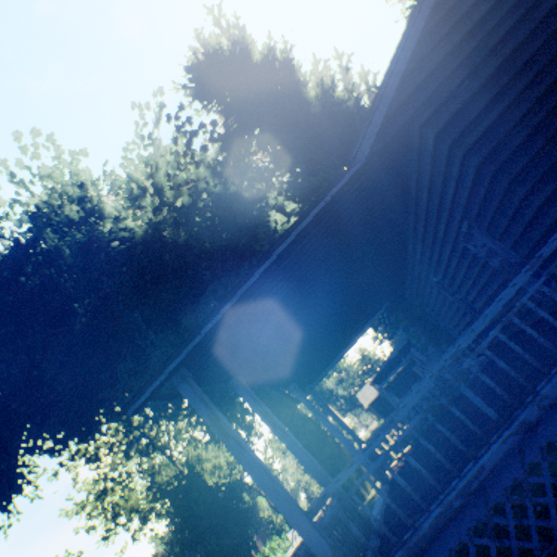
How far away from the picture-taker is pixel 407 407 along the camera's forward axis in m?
6.01

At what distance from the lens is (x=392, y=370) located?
51220mm

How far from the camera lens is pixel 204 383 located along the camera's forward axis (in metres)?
32.0

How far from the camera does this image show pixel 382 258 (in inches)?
455

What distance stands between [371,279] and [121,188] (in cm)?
3520

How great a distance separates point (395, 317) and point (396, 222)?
10.7m

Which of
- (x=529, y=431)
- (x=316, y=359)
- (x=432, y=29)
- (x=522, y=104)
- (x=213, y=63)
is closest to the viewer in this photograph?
(x=529, y=431)

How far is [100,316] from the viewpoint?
23990 mm

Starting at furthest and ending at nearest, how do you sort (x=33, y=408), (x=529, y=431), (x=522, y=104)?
(x=33, y=408) > (x=522, y=104) > (x=529, y=431)

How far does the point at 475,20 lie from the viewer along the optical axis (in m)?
6.86

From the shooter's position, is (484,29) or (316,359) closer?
(484,29)

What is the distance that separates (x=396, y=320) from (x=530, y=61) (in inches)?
575

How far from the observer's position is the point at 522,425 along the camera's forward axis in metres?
5.54

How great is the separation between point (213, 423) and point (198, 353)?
999 mm

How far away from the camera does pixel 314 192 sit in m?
20.9

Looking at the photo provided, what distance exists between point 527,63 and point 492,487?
548 cm

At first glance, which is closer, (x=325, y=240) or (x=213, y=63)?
(x=325, y=240)

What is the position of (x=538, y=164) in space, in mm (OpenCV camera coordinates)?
(3331, -1495, 6205)

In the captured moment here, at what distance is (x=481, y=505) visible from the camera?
565cm

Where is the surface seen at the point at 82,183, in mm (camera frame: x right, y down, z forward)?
(-11090, -5397, 26001)

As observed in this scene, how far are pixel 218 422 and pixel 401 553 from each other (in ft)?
8.46

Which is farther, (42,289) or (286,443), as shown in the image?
(42,289)

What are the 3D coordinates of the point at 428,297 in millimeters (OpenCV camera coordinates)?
(4883, 539, 16062)
